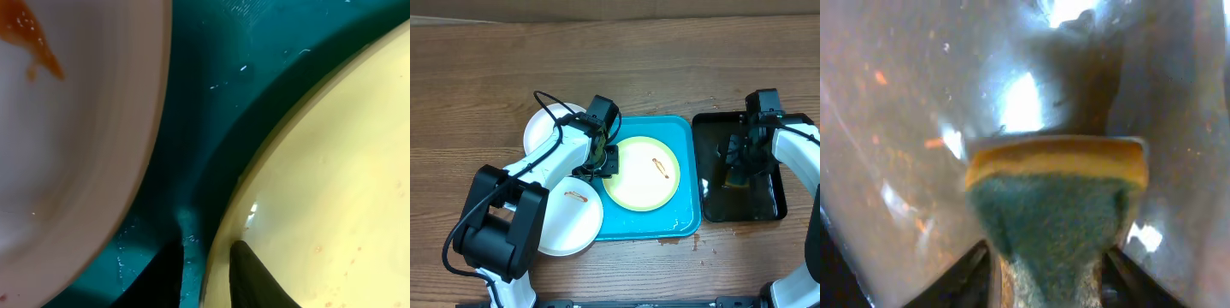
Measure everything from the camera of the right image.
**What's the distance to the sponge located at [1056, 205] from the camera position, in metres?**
0.079

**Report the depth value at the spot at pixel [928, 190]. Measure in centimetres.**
10.9

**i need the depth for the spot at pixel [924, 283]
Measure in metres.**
0.125

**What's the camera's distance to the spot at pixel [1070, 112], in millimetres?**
84

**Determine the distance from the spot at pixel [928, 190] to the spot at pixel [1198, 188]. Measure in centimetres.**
9.8

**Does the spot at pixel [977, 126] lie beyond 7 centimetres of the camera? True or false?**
True

